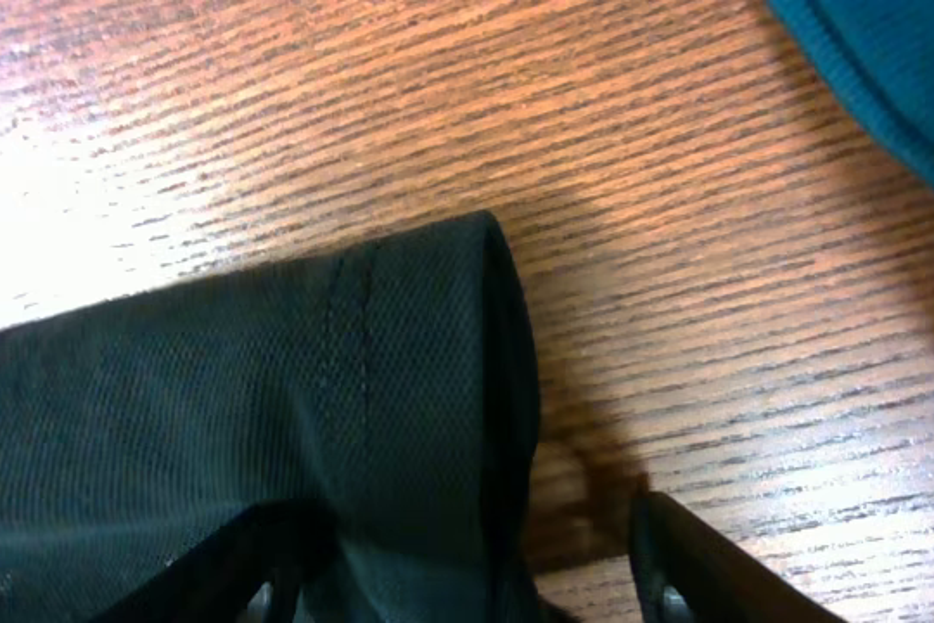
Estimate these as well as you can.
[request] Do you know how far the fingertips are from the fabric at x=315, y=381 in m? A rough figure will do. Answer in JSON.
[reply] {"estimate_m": 0.04}
